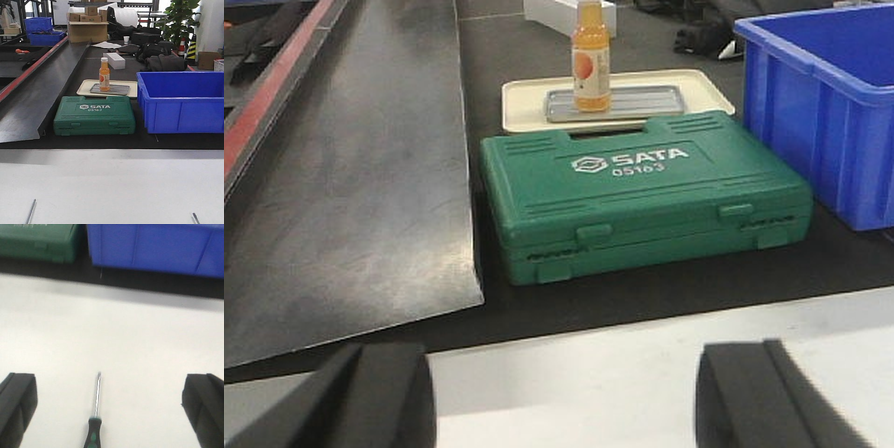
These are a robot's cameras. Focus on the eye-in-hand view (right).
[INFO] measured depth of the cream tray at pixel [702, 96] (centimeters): 122.4
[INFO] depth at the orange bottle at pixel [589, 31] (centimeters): 113.5
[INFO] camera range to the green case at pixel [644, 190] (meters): 0.772
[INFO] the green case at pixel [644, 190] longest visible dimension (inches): 13.0
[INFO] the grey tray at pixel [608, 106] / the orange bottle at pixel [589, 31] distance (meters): 0.127
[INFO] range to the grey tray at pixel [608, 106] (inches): 46.7
